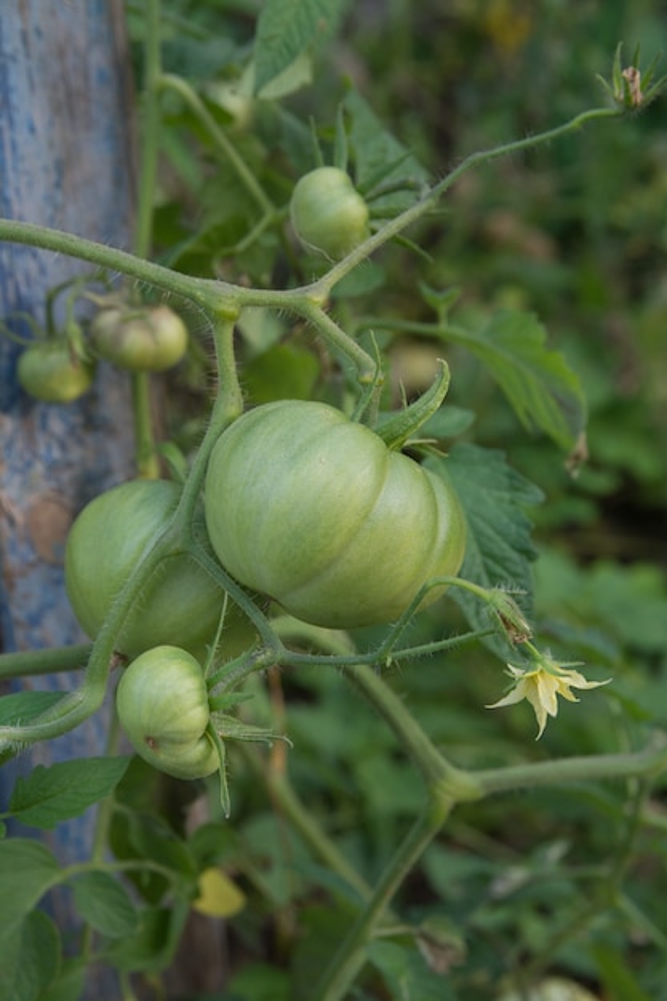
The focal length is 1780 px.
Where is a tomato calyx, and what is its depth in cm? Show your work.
Pixel: (415, 411)
Edges: (386, 445), (448, 366)
Size in the image = √((448 − 386)² + (445 − 366)²) = 100 px
Actual size ≈ 2.7 cm
Depth = focal length × actual size ÷ size in the image = 1780 × 2.7 ÷ 100 = 48.1 cm
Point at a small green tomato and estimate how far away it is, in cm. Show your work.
Pixel: (168, 712)
Edges: (147, 651), (189, 777)
Size in the image = √((189 − 147)² + (777 − 651)²) = 133 px
Actual size ≈ 3.5 cm
Depth = focal length × actual size ÷ size in the image = 1780 × 3.5 ÷ 133 = 46.8 cm
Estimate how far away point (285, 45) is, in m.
0.639
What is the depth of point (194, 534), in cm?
50.6
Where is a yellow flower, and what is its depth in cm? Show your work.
Pixel: (544, 686)
Edges: (487, 707), (610, 678)
Size in the image = √((610 − 487)² + (707 − 678)²) = 126 px
Actual size ≈ 3.4 cm
Depth = focal length × actual size ÷ size in the image = 1780 × 3.4 ÷ 126 = 48.0 cm
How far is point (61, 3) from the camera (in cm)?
66.5
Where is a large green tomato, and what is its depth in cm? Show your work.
Pixel: (327, 515)
Edges: (211, 454), (455, 573)
Size in the image = √((455 − 211)² + (573 − 454)²) = 271 px
Actual size ≈ 7.3 cm
Depth = focal length × actual size ÷ size in the image = 1780 × 7.3 ÷ 271 = 47.9 cm
